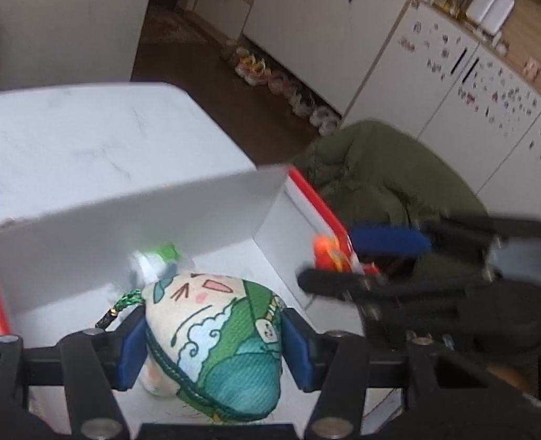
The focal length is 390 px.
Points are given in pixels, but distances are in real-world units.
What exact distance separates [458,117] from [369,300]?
176.7cm

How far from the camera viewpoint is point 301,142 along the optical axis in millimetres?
2123

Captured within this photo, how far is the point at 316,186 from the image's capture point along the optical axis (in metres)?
0.846

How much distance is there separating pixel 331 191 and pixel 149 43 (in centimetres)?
202.5

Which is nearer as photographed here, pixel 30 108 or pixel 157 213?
pixel 157 213

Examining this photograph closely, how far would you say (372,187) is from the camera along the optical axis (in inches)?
30.69

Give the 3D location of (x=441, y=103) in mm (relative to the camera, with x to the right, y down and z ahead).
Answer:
(824, -544, 1688)

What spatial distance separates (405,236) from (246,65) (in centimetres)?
231.4

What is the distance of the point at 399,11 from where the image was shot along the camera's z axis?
5.513 ft

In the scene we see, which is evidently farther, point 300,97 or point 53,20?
point 300,97

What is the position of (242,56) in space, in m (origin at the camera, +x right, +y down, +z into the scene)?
(-0.160, -1.049, 2.371)

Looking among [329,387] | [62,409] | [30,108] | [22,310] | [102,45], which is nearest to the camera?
[329,387]

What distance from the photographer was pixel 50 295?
28.0 cm

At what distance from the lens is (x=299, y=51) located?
7.191 feet

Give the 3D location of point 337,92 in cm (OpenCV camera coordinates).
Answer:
(38.5, -70.7, 210.5)

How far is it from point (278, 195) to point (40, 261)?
0.231 m

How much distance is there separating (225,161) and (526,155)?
1537mm

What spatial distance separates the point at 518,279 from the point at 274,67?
8.136 feet

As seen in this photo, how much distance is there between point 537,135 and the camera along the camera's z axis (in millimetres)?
1391

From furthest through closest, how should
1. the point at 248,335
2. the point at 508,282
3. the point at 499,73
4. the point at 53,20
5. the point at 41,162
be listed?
the point at 499,73 → the point at 53,20 → the point at 41,162 → the point at 508,282 → the point at 248,335

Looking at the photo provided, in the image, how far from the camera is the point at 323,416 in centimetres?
6.5

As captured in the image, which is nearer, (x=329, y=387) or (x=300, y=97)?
(x=329, y=387)

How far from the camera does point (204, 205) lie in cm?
33.2
